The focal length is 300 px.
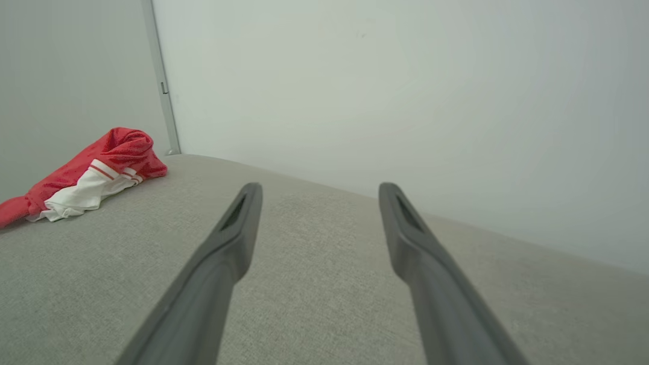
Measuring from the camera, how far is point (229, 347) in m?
0.233

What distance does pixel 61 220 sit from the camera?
0.389m

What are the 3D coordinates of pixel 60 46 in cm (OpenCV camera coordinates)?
(-63.1, -32.3, 64.6)

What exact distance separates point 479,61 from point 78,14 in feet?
2.954

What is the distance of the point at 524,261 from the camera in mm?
345

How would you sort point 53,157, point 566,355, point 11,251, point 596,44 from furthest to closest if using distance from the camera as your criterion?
point 53,157 > point 596,44 > point 11,251 > point 566,355

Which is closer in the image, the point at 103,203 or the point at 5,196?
the point at 103,203

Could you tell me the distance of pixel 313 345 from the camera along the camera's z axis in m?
0.236

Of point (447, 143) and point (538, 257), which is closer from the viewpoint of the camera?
point (538, 257)

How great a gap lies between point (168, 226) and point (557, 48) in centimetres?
61.6

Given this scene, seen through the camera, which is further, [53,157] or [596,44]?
[53,157]

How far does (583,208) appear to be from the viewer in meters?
0.485

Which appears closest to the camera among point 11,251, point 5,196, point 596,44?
point 11,251

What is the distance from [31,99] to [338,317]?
84.1 cm

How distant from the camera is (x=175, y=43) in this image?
0.827 metres

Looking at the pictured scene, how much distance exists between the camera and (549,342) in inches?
9.60

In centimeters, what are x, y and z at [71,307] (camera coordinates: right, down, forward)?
(-23.9, 11.8, 26.3)

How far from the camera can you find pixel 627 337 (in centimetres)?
25.0

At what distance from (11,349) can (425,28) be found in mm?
670

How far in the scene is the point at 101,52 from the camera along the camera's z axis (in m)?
0.726

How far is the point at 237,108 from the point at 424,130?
50.1cm

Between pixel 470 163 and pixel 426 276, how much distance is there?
1.770ft

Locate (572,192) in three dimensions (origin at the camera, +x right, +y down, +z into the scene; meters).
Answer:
(0.411, 0.017, 0.486)
